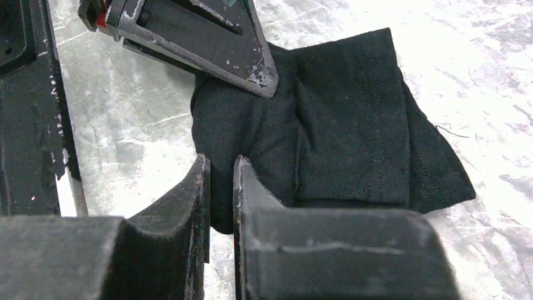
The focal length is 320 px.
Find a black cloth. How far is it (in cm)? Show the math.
Location: (340, 142)
Opposite edges: (197, 150), (426, 117)
Apparent size = √((426 − 197)² + (150 − 117)²) = 231 px
Physical size ≈ 11.7 cm
Depth = focal length × physical size / apparent size = 320 × 11.7 / 231 = 16.2 cm
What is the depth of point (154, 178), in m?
0.187
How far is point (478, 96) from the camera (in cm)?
16.8
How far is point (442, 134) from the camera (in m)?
0.164
